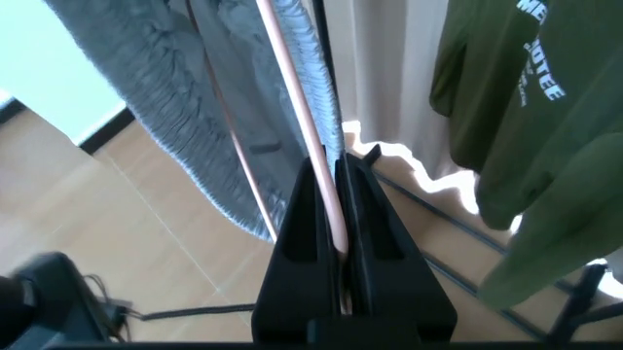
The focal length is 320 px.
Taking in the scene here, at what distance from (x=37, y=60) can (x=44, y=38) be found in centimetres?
10.0

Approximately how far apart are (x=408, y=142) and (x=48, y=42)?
153.3 cm

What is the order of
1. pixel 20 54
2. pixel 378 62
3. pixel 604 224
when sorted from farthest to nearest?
1. pixel 20 54
2. pixel 378 62
3. pixel 604 224

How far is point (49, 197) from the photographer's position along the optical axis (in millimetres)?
1552

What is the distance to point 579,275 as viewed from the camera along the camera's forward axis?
2.777 ft

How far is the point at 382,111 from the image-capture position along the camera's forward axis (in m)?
1.03

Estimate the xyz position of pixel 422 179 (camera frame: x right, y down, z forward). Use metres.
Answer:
(0.394, 0.011, 1.098)

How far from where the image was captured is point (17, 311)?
0.36 meters

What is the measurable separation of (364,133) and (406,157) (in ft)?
0.61

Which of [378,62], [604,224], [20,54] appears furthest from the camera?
[20,54]

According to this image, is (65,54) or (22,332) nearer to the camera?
(22,332)

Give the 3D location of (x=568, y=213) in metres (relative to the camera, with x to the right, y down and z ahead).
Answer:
(0.266, 0.038, 0.320)

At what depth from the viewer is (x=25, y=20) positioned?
1229mm

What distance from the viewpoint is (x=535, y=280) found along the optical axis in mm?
444

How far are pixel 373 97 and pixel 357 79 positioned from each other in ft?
0.25

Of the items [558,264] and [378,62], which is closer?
[558,264]

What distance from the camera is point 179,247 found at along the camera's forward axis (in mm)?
1239

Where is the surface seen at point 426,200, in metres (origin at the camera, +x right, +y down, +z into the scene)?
(0.393, 0.083, 1.060)

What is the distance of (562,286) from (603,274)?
0.341 feet

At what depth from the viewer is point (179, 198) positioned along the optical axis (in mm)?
1371

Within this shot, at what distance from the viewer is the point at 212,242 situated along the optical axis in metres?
1.22

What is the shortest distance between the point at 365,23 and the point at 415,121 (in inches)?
12.91

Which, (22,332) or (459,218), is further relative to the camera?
(459,218)
